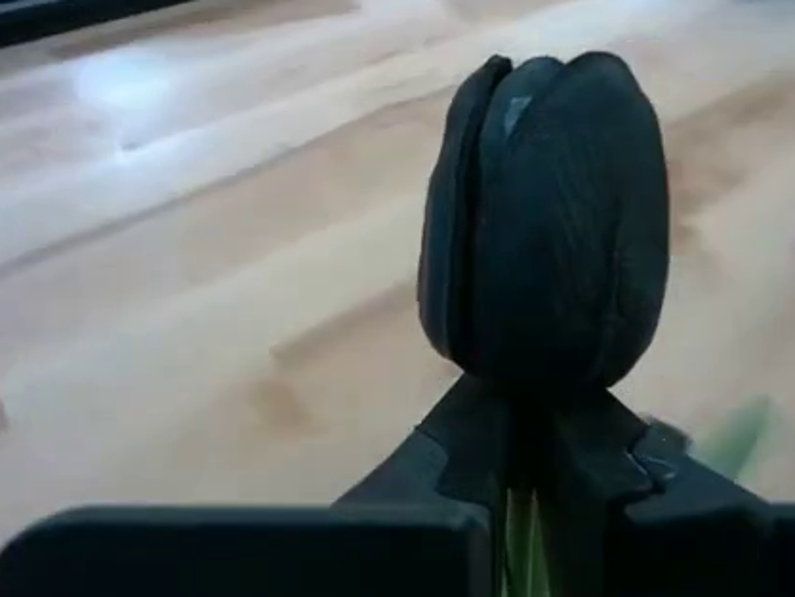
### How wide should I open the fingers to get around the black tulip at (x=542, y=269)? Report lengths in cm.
About 3.7 centimeters, judging by the image.

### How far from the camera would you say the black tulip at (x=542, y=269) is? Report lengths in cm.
Approximately 8.8 centimeters.

